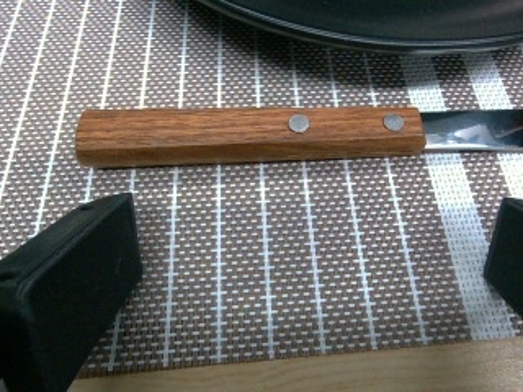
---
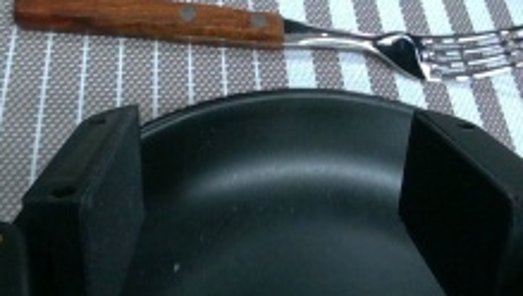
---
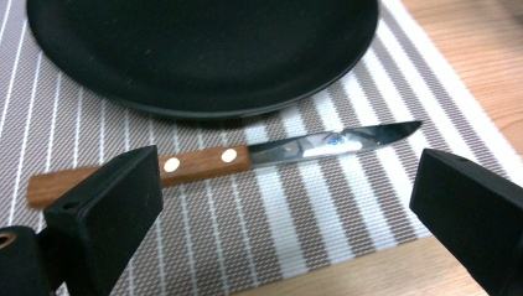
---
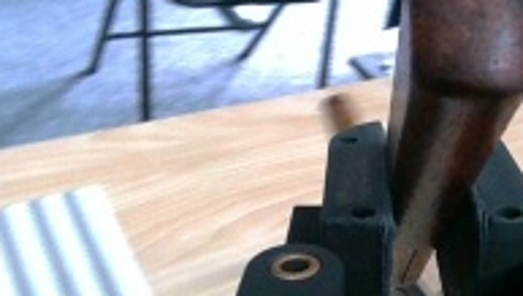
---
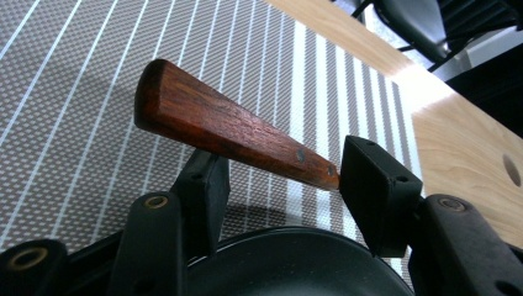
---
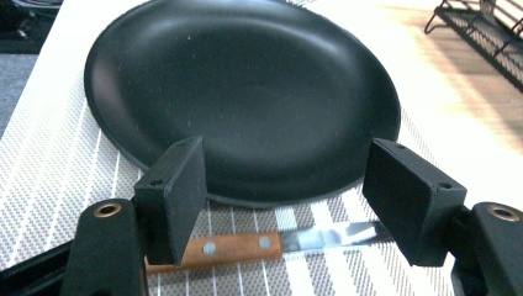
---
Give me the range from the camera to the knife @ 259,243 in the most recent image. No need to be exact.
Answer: 13 centimeters.
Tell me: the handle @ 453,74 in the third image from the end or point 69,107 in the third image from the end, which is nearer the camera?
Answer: The handle @ 453,74 in the third image from the end.
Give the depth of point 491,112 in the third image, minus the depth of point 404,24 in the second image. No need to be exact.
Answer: -6 centimeters.
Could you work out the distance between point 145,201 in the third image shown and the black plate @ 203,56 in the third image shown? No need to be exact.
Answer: 11 centimeters.
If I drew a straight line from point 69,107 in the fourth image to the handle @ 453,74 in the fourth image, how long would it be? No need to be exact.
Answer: 141 centimeters.
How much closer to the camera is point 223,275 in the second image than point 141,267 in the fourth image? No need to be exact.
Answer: 26 centimeters.
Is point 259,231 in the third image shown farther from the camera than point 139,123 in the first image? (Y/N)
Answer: Y.
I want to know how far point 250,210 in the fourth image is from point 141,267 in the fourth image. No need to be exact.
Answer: 9 centimeters.
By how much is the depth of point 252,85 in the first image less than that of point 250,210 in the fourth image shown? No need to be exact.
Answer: 34 centimeters.
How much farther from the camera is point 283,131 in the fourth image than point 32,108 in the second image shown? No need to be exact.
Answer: 37 centimeters.
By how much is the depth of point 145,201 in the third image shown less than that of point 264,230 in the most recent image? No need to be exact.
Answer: 7 centimeters.
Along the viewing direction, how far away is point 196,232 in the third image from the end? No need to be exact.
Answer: 44 centimeters.
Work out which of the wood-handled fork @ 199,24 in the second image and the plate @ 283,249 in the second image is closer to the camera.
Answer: The plate.
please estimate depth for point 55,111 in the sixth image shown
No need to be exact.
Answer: 17 centimeters.
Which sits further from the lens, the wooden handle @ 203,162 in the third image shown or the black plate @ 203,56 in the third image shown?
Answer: The black plate.
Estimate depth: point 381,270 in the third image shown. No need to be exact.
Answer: 12 centimeters.
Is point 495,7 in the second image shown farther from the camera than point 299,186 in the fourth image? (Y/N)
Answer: N.
